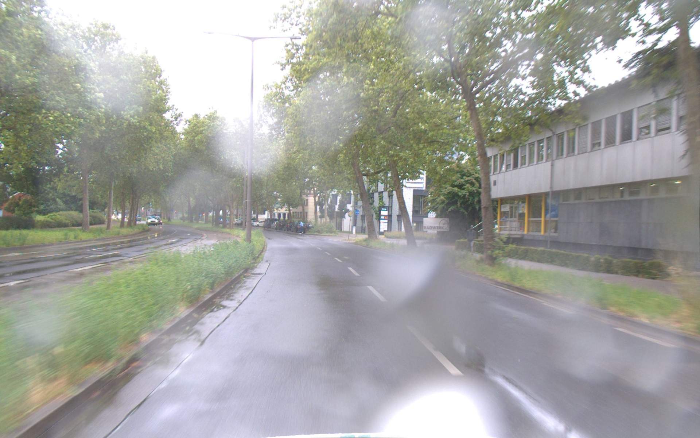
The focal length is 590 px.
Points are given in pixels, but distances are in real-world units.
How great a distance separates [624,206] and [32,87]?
30869mm

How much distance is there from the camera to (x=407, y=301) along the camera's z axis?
1215cm

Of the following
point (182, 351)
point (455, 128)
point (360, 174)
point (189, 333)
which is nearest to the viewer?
point (182, 351)

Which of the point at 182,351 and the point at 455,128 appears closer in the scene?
the point at 182,351

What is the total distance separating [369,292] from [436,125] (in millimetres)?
20809

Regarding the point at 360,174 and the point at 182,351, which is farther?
the point at 360,174

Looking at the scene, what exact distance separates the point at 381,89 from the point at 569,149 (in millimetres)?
14070

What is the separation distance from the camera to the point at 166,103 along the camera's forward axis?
166ft

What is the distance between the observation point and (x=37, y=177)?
5732cm

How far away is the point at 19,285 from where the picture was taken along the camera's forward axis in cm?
1351

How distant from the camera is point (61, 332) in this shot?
544 cm

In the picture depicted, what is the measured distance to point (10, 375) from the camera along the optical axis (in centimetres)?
425

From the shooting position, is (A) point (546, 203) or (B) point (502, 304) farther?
(A) point (546, 203)

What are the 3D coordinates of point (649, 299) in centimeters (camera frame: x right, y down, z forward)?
(549, 149, 1099)

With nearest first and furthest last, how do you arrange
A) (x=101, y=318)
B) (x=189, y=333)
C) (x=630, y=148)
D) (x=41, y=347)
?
(x=41, y=347) < (x=101, y=318) < (x=189, y=333) < (x=630, y=148)

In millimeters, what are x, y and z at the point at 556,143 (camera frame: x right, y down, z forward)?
(12744, -4371, 37407)

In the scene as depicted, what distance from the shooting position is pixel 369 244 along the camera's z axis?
4203 centimetres

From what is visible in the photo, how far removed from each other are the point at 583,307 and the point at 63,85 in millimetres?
34150

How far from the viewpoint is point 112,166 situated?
188ft

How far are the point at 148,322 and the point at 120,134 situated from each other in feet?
147

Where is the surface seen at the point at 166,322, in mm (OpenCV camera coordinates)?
(-2571, 1385, 7985)

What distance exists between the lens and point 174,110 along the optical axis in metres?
52.4

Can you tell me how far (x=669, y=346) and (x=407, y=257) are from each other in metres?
20.2
